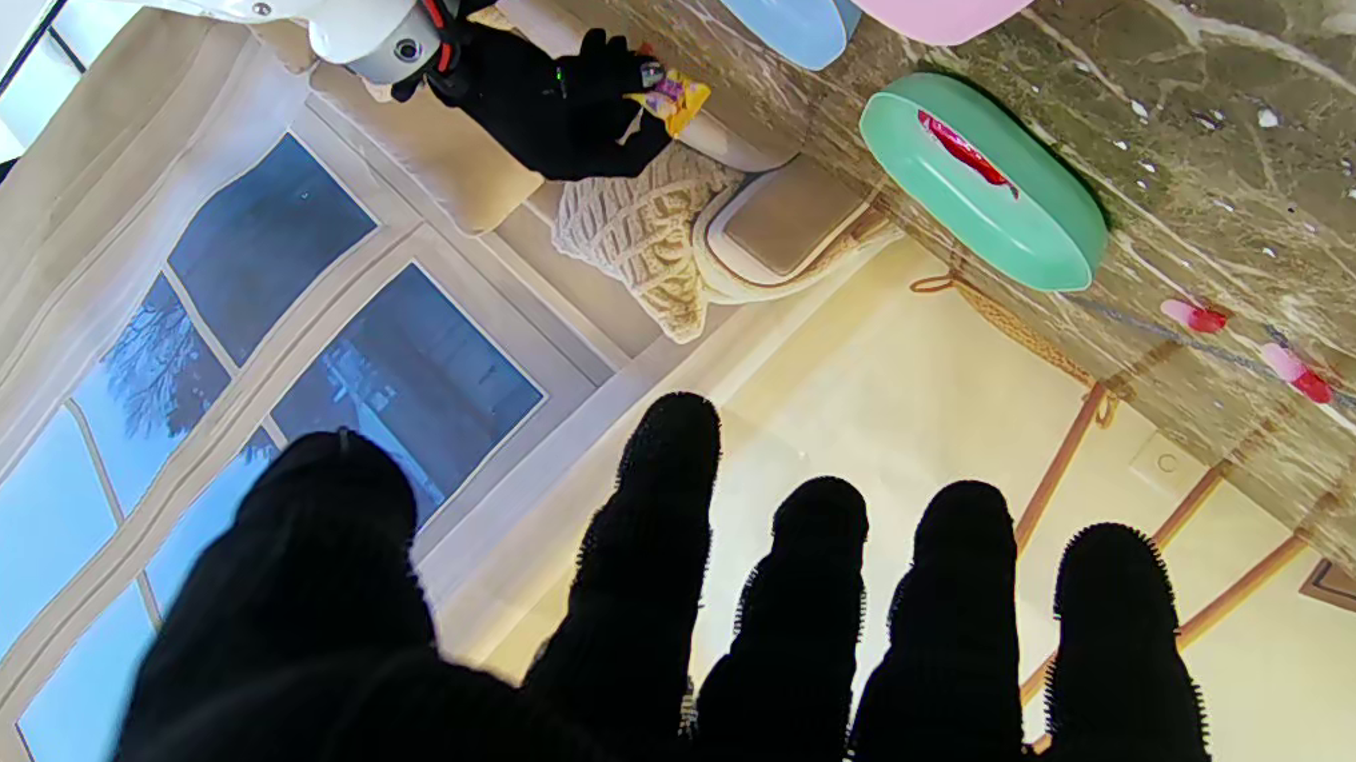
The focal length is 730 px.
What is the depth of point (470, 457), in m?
0.665
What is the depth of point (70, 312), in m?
0.856
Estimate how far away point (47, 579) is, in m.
0.755
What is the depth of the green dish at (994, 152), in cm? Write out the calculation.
Real size ≈ 12.1 cm
Edge pixels: (886, 88), (1093, 277)
Apparent size = sqrt((1093 - 886)^2 + (277 - 88)^2) = 280 px
Distance from the camera = focal length * real size / apparent size = 730 * 12.1 / 280 = 31.5 cm
